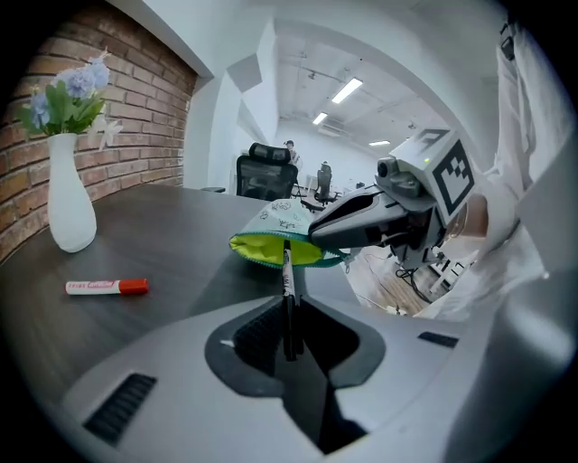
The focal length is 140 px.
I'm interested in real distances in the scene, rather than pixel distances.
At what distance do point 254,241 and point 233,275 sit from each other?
0.204 ft

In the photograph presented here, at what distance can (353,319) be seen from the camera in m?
0.061

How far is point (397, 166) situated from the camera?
0.124 m

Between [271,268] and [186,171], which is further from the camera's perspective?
[186,171]

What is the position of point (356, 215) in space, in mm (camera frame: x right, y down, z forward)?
(72, -17, 139)

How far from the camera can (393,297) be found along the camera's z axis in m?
1.457

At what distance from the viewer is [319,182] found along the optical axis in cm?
302.0

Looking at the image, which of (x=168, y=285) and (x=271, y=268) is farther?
(x=271, y=268)

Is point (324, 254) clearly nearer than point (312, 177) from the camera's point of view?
Yes

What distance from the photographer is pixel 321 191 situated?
3074 mm

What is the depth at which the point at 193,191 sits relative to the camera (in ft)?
1.585

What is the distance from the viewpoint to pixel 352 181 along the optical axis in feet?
15.744

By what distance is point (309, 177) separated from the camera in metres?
4.738

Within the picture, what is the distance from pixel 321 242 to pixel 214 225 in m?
0.254

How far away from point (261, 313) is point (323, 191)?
127.64 inches

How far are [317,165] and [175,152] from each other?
15.621ft

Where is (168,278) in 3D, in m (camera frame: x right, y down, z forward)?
(-0.165, 0.063, 0.145)

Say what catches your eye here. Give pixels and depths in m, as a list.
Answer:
- mint-green pencil pouch [270,241]: 0.182 m
